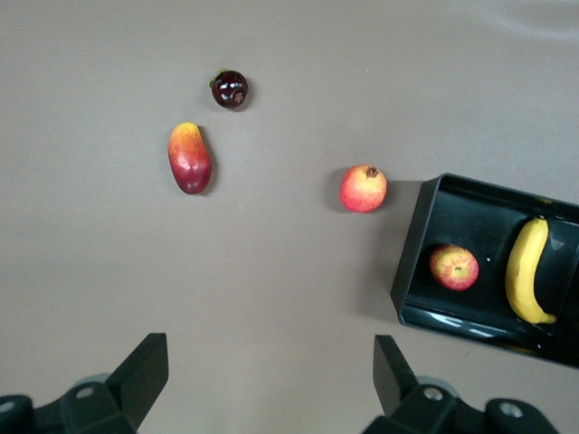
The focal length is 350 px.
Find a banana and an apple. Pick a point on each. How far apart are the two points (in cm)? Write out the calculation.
Banana: pixel (526, 253), depth: about 58.0 cm
Apple: pixel (365, 184), depth: about 55.0 cm
Difference in the image plane: about 29.7 cm
Depth difference = 58.0 - 55.0 = 3.0 cm
Total distance = sqrt(difference in the image plane^2 + depth difference^2) = sqrt(29.7^2 + 3.0^2) = 29.9 cm
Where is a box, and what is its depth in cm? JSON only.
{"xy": [473, 214], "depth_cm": 61.7}
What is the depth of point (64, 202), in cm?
65.3
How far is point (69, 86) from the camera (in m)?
0.629
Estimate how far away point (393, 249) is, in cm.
63.2
